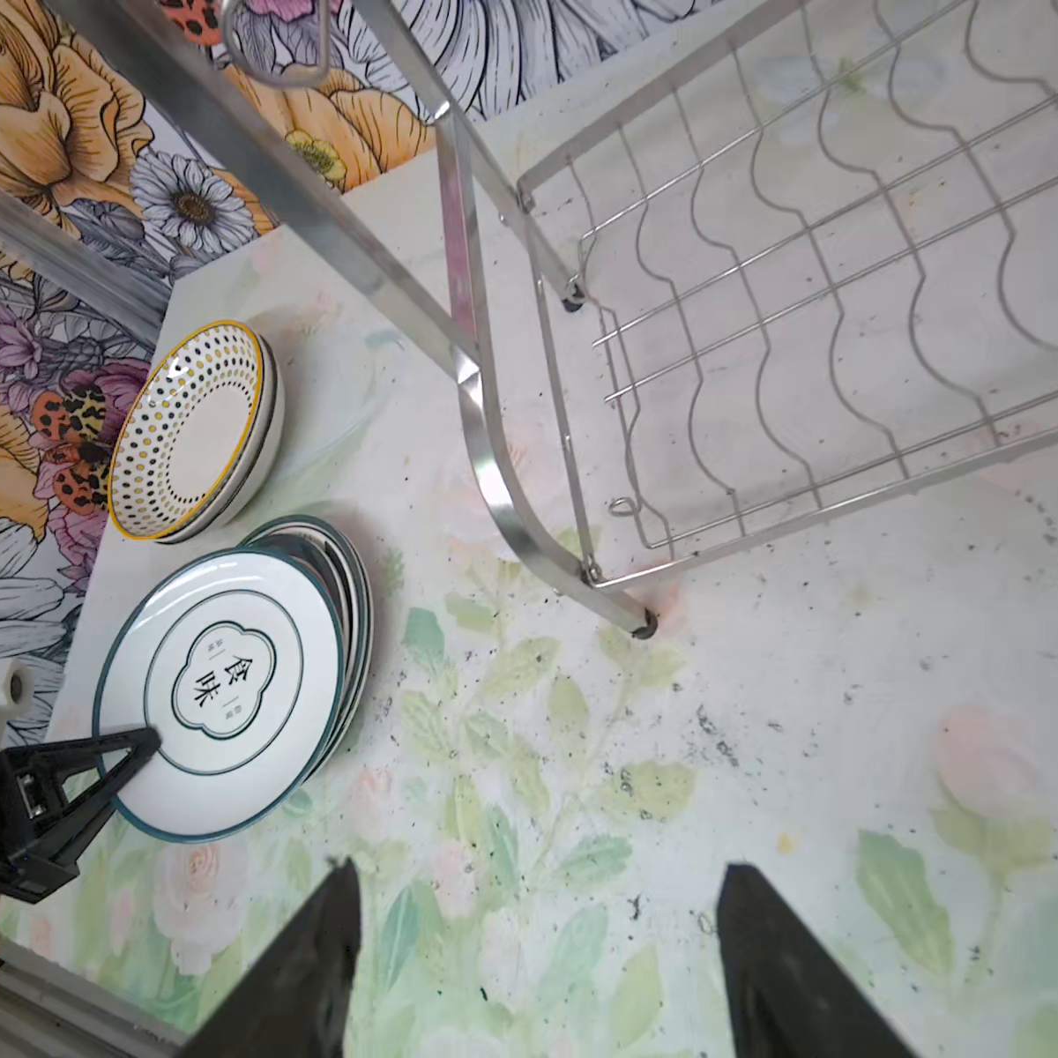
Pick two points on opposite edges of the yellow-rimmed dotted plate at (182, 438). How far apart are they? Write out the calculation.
True size ≈ 20.5 cm
Edges: (127, 535), (246, 329)
Apparent size = √((246 − 127)² + (535 − 329)²) = 238 px
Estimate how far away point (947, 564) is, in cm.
27.0
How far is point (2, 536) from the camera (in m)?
0.647
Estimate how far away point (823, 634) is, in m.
0.288
